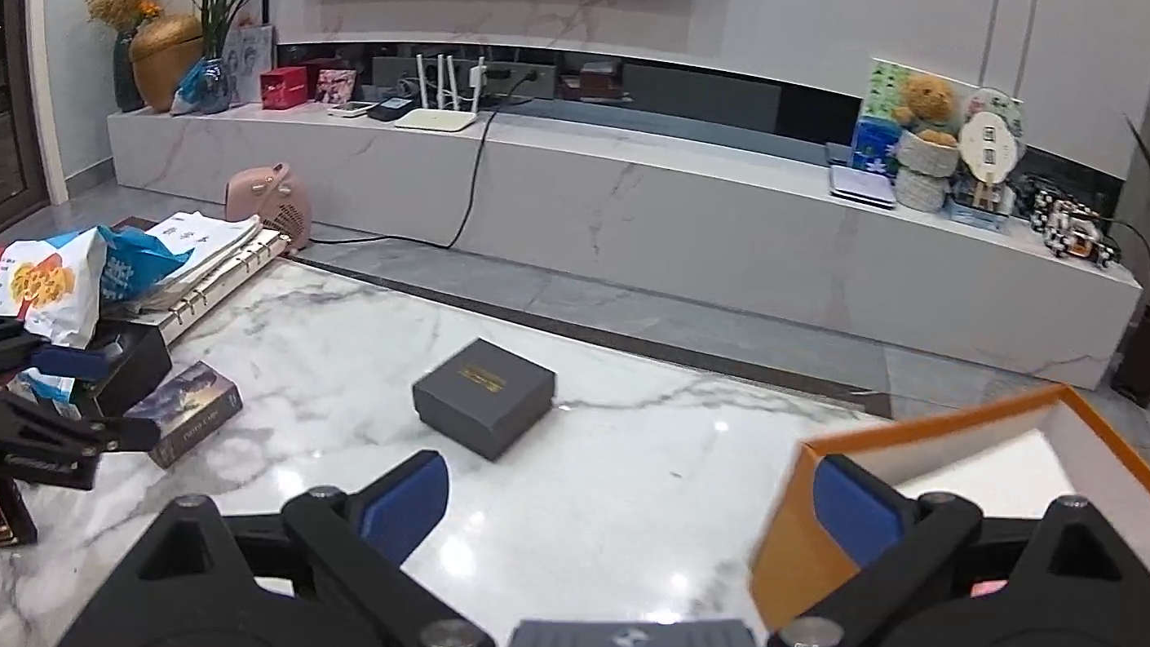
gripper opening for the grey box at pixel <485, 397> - 8.0 cm
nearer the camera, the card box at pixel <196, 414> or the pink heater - the card box
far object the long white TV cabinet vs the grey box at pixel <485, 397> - the long white TV cabinet
